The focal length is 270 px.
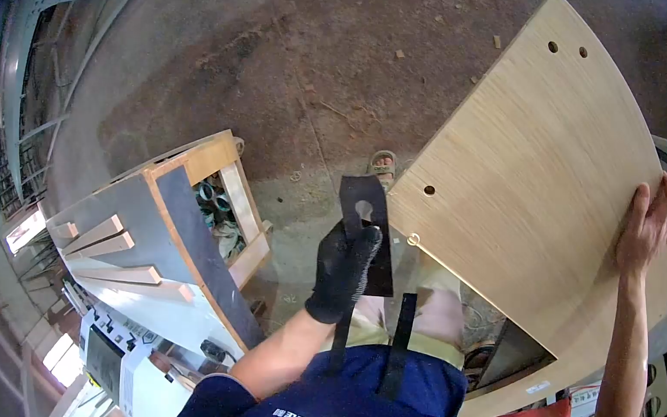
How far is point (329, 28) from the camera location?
2.917 ft

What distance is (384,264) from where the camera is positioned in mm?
313

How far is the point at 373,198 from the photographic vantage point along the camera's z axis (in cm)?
27.5

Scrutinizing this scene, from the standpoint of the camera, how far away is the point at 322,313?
31.0 cm

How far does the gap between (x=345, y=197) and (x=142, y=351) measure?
79.08 inches

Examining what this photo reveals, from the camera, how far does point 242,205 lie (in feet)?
3.591

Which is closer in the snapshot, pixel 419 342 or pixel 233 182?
pixel 419 342

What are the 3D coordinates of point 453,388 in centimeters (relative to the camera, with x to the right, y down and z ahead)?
(23.9, 35.5, 40.1)

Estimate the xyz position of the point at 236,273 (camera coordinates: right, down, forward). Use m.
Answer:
(-0.398, 0.261, 1.013)

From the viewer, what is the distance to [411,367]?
429mm

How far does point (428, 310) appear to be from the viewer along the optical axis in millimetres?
552

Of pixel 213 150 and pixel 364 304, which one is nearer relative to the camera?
pixel 364 304

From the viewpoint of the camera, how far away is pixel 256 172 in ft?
4.205

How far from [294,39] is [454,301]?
109.9 cm

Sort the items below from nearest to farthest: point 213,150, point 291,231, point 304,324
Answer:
point 304,324 → point 213,150 → point 291,231

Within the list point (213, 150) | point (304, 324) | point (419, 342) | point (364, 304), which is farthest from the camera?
point (213, 150)

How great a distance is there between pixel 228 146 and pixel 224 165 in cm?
7.8

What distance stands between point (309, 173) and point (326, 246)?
3.079 feet

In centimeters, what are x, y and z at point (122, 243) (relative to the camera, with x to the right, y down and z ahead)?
(-53.2, 8.0, 51.3)

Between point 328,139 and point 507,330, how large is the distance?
994mm

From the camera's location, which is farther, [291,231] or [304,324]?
[291,231]

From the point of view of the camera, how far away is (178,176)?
0.466 meters

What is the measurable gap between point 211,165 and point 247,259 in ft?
1.367
